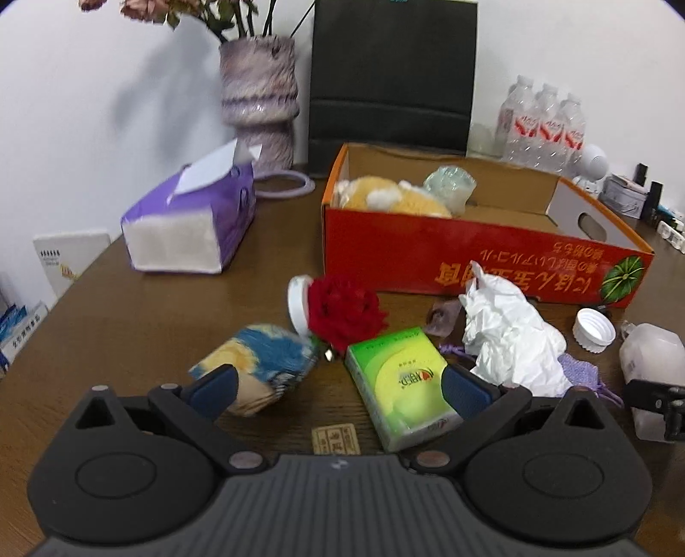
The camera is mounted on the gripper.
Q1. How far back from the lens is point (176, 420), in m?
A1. 0.071 meters

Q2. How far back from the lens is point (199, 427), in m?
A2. 0.069 meters

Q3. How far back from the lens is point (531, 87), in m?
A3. 0.430 meters

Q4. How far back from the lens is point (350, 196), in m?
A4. 0.250 meters

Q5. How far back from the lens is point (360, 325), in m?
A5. 0.184 meters

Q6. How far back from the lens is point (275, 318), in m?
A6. 0.227 meters

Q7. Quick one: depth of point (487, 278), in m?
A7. 0.189 meters

